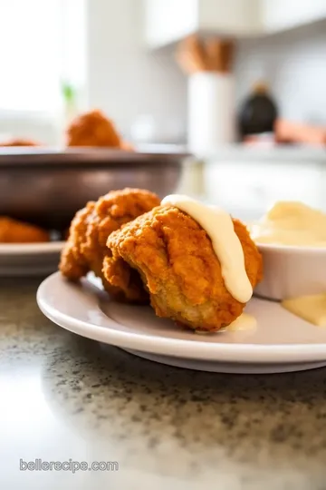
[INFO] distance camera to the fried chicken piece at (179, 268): 0.518 m.
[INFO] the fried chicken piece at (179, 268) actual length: 0.078 m.
